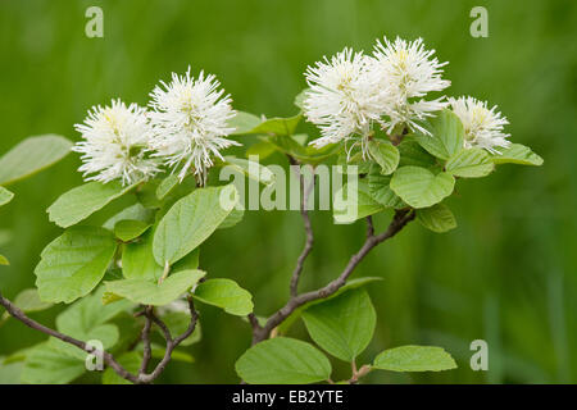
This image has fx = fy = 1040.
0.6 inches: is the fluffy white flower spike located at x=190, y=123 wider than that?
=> yes
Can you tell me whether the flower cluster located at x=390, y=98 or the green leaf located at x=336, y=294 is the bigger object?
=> the flower cluster
